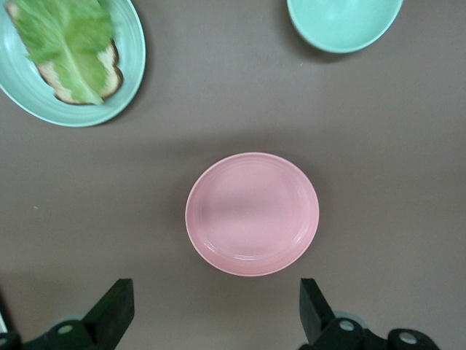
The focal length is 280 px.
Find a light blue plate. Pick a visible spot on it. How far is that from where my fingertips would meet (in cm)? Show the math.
Where the fingertips would meet: pixel (217, 284), depth ~ 16.4 cm
Light blue plate: pixel (336, 25), depth ~ 36.0 cm
Ahead = object depth - fingertip depth = 36.0 - 16.4 = 19.6 cm
Right of the fingertips ~ 14.0 cm
Down from the fingertips ~ -25.8 cm
Distance = sqrt(ahead**2 + right**2 + down**2) = sqrt(19.6**2 + 14.0**2 + (-25.8)**2) = 35.3 cm
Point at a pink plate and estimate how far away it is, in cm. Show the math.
Position in the image: (253, 204)
Edges: (186, 214), (318, 214)
Size in the image = 318 - 186 = 132 px
True size ~ 19.7 cm
Distance = focal length * true size / size in the image = 280 * 19.7 / 132 = 41.8 cm
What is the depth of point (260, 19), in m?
0.366
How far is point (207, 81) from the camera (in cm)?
38.5
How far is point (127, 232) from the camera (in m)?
0.444
